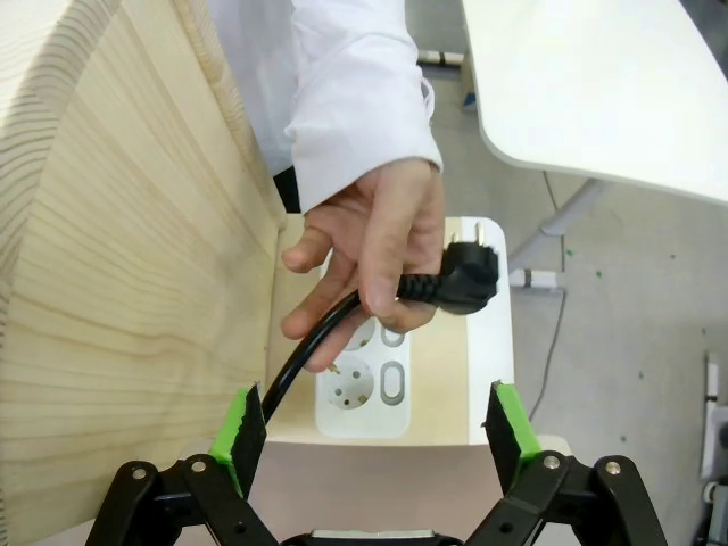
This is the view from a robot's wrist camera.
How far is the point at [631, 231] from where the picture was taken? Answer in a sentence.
The point at [631, 231] appears at a camera distance of 1382 millimetres.

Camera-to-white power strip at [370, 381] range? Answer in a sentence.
The camera depth at the white power strip at [370, 381] is 289 millimetres.

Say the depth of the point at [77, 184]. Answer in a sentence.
The camera sees the point at [77, 184] at a depth of 90 millimetres.

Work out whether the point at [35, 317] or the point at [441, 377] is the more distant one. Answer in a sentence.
When the point at [35, 317] and the point at [441, 377] are compared by camera distance, the farther is the point at [441, 377].

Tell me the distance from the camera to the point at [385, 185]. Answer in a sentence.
The z-distance from the camera to the point at [385, 185] is 192 millimetres.

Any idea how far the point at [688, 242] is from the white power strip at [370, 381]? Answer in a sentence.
A string stretched from the point at [688, 242] to the white power strip at [370, 381] would measure 1787 millimetres.

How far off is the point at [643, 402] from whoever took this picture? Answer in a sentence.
Along the camera's viewing axis, the point at [643, 402] is 1203 millimetres out.

